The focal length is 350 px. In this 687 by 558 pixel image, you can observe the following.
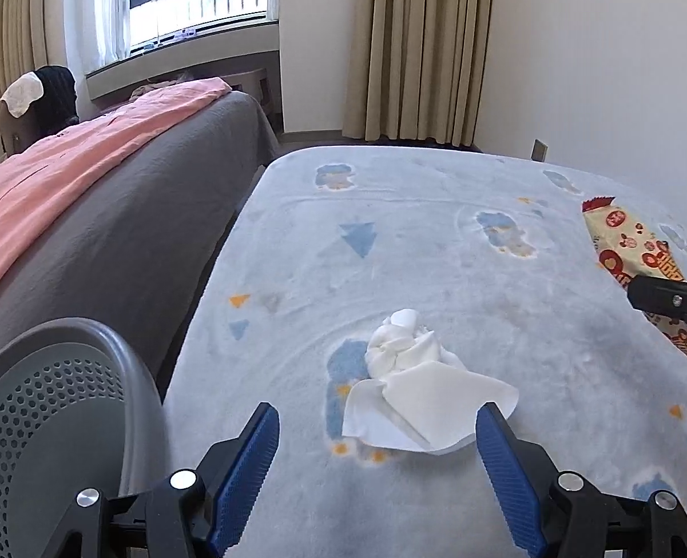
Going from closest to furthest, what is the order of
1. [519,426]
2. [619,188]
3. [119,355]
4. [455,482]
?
[455,482] < [519,426] < [119,355] < [619,188]

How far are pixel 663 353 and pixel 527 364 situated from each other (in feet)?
0.482

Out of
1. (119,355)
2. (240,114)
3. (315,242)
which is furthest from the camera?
(240,114)

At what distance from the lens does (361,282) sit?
0.266 meters

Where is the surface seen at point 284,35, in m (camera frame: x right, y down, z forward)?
(-0.347, -1.320, 1.544)

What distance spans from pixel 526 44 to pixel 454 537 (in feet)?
5.286

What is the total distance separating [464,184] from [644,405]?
0.324 m

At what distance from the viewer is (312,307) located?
0.808 feet

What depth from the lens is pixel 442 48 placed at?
57.33 inches

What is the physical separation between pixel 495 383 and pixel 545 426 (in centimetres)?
4.9

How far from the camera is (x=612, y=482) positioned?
0.425 ft

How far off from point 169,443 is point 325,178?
1.123 feet

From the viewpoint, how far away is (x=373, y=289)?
260mm

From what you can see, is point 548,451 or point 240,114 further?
point 240,114

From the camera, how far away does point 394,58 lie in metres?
1.507

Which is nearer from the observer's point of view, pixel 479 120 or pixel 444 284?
pixel 444 284

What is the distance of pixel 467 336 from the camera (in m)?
0.222

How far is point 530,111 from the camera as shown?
1.143 metres

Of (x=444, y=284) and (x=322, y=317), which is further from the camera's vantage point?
(x=444, y=284)

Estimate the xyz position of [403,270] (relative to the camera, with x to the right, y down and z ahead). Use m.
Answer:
(0.047, -0.007, 0.277)

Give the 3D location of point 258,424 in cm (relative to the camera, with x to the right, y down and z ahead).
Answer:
(-2.7, 4.3, 9.8)

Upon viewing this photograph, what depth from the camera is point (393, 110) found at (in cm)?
169.8

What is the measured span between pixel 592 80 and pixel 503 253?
3.147 ft
